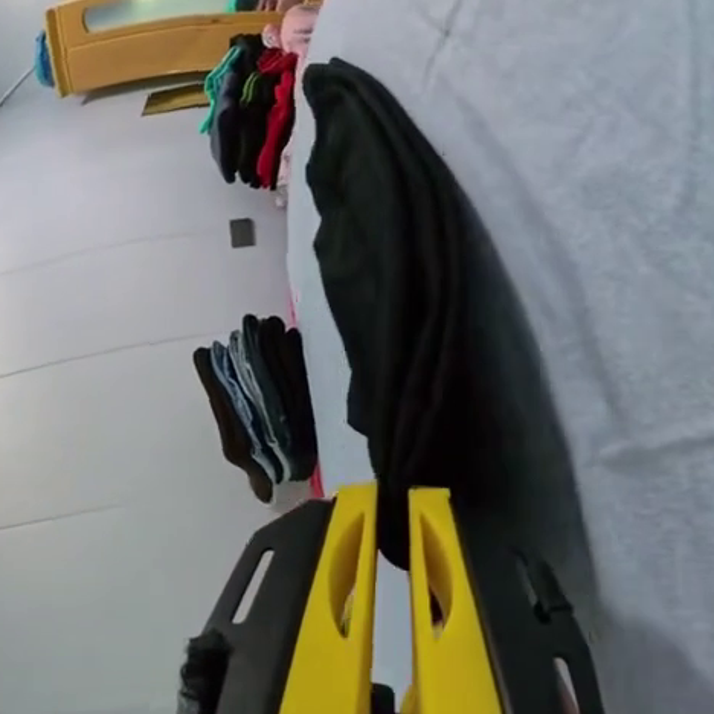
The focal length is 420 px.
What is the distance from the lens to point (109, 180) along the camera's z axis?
2.057 m

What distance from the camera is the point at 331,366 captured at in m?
0.780

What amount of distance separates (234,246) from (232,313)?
0.382 meters

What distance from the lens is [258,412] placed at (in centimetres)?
103.6

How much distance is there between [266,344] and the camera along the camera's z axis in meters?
1.121

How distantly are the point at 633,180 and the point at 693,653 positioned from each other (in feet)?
0.650

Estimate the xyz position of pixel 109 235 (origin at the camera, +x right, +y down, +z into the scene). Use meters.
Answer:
(-1.126, -0.635, 1.854)

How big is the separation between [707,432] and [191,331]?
5.582 ft

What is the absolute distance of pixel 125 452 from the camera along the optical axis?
1.346 meters

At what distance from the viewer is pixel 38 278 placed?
1693 millimetres

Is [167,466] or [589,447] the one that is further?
[167,466]

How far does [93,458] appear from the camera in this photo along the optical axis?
1.316 metres

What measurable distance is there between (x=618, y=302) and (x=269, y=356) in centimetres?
99.3

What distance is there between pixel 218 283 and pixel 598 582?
5.944ft

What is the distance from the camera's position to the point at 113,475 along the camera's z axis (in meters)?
1.295

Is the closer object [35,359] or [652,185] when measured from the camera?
[652,185]

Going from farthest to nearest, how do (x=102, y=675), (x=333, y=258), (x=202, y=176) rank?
(x=202, y=176)
(x=102, y=675)
(x=333, y=258)

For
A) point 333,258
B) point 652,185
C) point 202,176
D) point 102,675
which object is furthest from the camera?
point 202,176

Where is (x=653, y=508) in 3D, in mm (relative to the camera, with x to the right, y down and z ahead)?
(125, 54, 143)

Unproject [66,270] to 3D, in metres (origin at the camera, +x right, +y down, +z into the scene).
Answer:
(-1.276, -0.480, 1.730)

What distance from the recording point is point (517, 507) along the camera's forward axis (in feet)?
0.779

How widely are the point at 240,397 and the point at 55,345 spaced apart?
1047 mm

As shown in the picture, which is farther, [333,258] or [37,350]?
[37,350]
